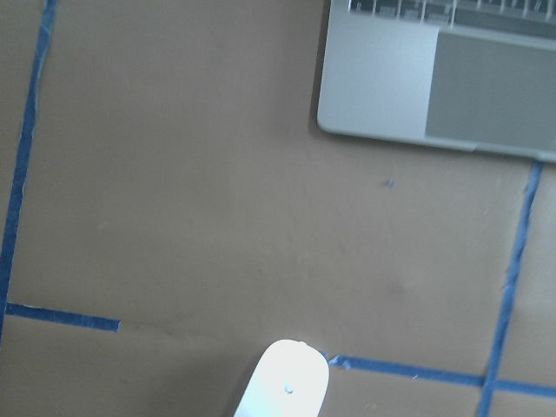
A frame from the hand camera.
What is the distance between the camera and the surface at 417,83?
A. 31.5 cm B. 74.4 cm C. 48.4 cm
A
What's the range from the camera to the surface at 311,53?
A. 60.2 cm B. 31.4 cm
B
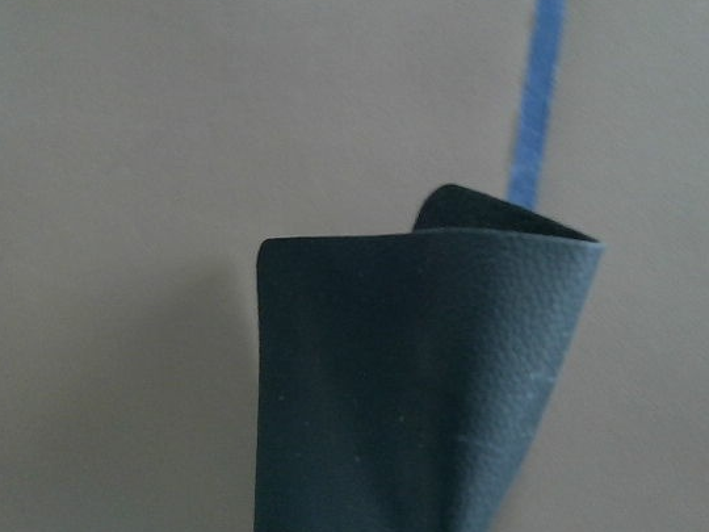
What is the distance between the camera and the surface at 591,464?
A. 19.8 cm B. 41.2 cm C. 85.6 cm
A
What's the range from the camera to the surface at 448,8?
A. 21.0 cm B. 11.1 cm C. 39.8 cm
A
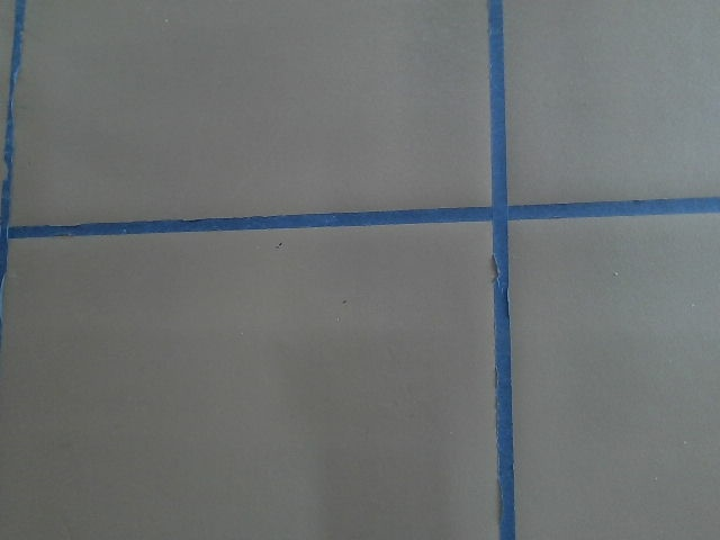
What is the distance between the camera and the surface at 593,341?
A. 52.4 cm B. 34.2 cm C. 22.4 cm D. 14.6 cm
B
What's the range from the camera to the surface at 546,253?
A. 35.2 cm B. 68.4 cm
A
